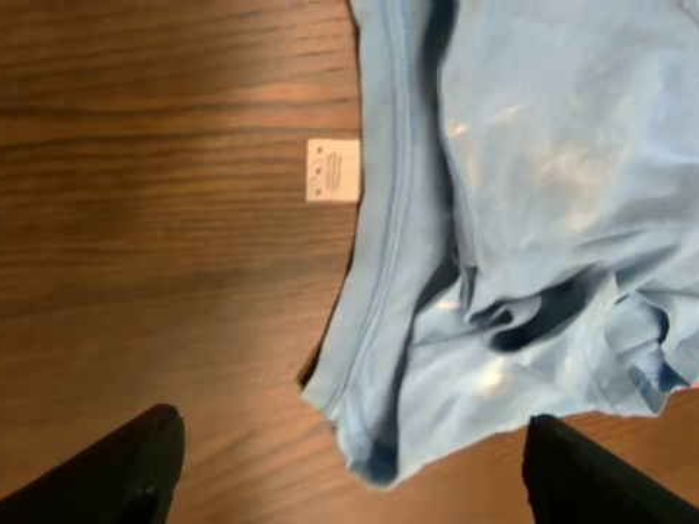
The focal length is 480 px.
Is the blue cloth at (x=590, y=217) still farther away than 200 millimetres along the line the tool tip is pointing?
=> Nope.
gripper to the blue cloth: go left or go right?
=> Right.
